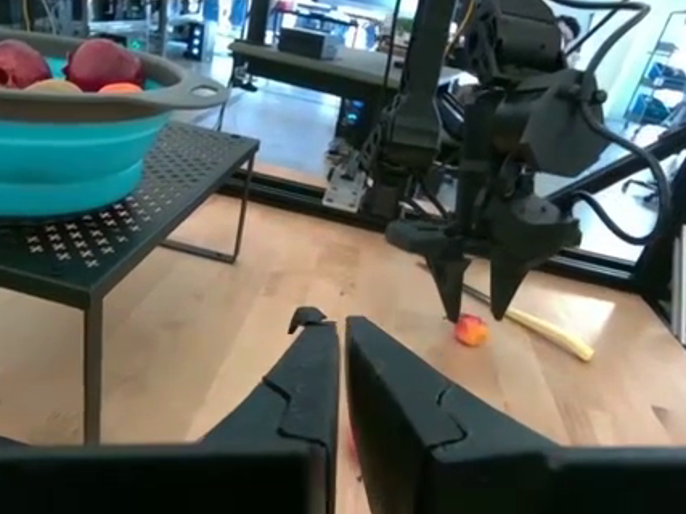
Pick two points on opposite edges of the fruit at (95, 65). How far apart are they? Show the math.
True size ≈ 4.7 cm
Edges: (66, 65), (140, 65)
Size in the image = 140 - 66 = 74 px
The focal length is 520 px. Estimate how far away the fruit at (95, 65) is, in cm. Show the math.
Distance from the camera = focal length · true size / size in the image = 520 · 4.7 / 74 = 33.0 cm
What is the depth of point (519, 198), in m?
0.44
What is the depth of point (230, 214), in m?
0.68
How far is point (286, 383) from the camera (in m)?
0.07
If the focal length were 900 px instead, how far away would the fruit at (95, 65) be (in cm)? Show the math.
Distance from the camera = focal length · true size / size in the image = 900 · 4.7 / 74 = 57.2 cm
